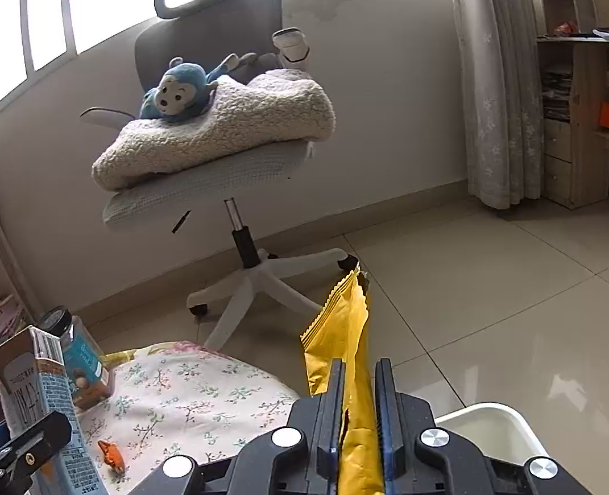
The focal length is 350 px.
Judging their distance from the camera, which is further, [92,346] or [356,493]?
[92,346]

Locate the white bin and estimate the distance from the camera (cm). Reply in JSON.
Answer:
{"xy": [500, 425], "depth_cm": 29.3}

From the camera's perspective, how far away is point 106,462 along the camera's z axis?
35.6 centimetres

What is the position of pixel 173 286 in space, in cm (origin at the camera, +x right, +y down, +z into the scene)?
(-55.4, 15.0, 139.9)

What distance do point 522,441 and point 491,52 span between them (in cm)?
115.7

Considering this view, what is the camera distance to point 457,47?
119.1 cm

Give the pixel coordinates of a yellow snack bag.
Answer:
[349,385]

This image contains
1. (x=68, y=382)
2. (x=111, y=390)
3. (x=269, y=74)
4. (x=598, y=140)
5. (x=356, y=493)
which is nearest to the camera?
(x=356, y=493)

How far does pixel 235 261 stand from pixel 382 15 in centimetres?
113.7

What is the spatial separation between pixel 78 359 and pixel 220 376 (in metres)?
0.246

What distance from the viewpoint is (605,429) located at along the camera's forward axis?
39.8 cm

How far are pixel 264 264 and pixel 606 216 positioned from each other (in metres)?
1.298

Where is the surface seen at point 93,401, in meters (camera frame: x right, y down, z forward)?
(-0.375, 0.244, 0.481)

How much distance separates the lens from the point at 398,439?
0.229 ft

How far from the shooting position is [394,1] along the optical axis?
1.097 metres

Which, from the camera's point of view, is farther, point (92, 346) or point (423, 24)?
point (423, 24)

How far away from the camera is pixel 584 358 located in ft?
1.817

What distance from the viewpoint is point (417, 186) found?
141.3cm

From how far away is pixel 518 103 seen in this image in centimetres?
101.7
